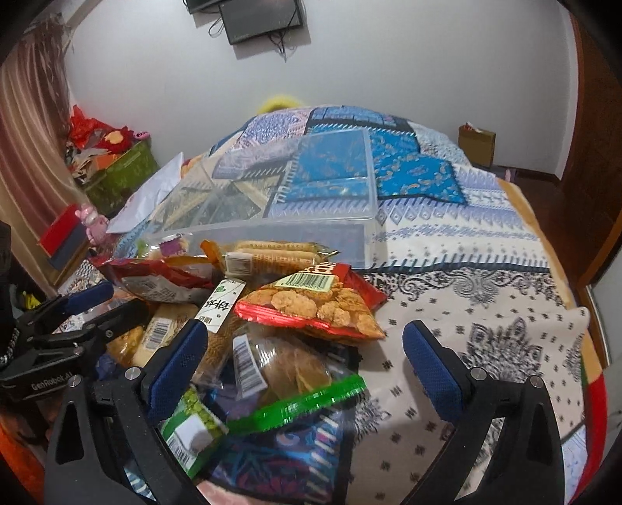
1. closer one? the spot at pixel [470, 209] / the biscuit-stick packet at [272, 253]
Out of the spot at pixel [470, 209] and the biscuit-stick packet at [272, 253], closest to the camera is the biscuit-stick packet at [272, 253].
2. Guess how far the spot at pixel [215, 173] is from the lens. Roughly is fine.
Seen from the camera, the spot at pixel [215, 173] lies at a depth of 17 inches.
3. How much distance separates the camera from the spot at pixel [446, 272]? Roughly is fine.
Relative to the camera, the spot at pixel [446, 272] sits at a depth of 8 inches.
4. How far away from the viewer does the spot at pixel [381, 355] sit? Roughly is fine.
In camera coordinates, the spot at pixel [381, 355] has a depth of 6 inches.
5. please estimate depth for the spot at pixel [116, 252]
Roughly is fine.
The depth of the spot at pixel [116, 252] is 16 inches.
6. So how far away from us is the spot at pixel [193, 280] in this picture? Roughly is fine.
Seen from the camera, the spot at pixel [193, 280] lies at a depth of 7 inches.
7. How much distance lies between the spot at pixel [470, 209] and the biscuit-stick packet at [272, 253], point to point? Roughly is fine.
Going straight from the spot at pixel [470, 209] to the biscuit-stick packet at [272, 253] covers 10 inches.
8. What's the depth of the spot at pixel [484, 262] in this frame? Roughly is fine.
The depth at the spot at pixel [484, 262] is 7 inches.
